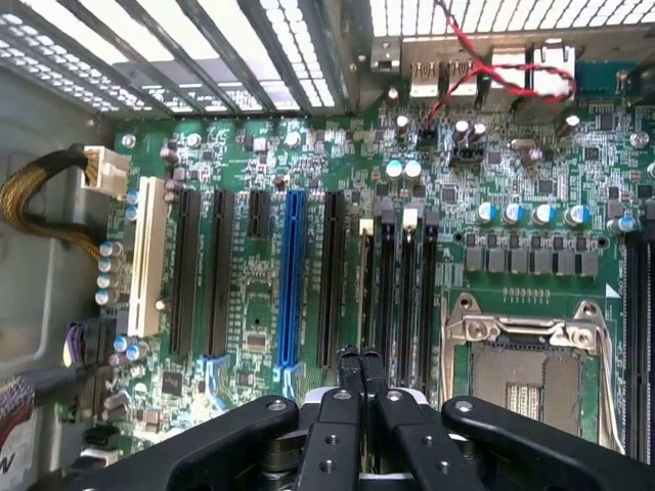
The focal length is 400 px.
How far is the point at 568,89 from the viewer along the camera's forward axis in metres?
0.17

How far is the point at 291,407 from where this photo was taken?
101 mm

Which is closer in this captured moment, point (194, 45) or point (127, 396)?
point (194, 45)

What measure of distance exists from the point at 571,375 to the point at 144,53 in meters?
0.24

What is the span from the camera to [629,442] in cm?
18.0

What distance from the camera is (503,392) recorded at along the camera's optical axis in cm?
19.0

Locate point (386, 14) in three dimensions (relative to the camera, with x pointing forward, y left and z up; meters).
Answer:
(0.162, -0.024, 0.095)

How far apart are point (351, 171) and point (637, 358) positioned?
160mm

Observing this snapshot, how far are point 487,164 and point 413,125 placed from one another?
0.138 feet

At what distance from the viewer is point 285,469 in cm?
9.7

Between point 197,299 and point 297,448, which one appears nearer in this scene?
point 297,448

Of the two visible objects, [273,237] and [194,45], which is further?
[273,237]

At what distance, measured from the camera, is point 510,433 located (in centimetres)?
8.9

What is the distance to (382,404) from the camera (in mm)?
108

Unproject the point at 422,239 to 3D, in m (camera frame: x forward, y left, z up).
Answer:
(0.200, -0.047, 0.005)

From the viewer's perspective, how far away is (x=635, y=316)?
0.588ft

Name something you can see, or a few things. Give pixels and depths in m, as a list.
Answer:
- empty processor socket [527, 358]: 0.190 m

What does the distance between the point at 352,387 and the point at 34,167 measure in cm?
15.9
